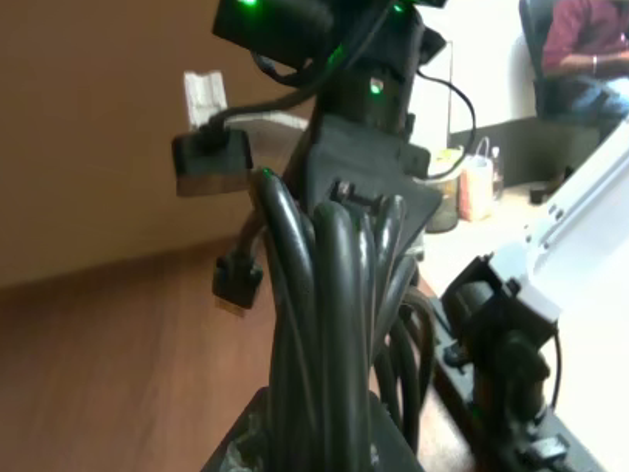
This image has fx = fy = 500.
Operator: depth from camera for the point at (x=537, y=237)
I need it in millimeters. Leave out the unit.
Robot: 396
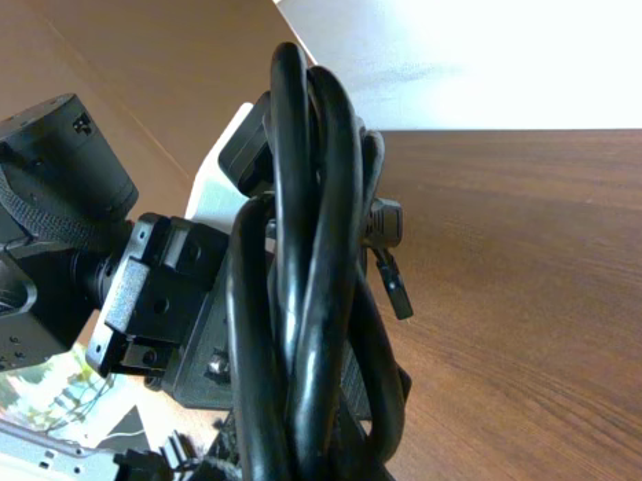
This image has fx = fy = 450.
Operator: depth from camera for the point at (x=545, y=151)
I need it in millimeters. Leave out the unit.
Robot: 706
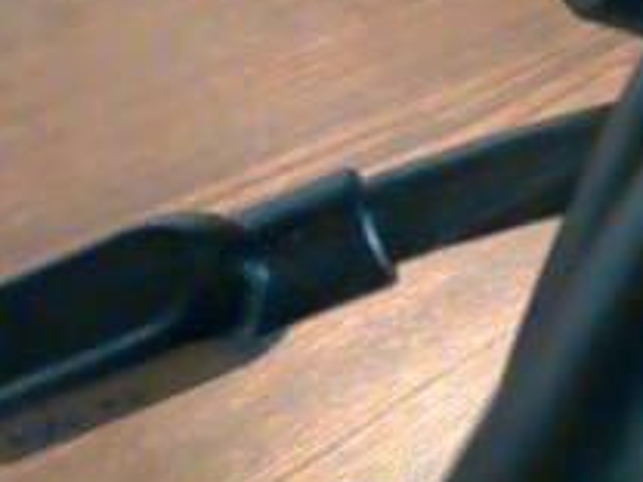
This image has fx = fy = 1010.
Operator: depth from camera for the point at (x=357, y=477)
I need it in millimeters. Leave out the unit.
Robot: 353
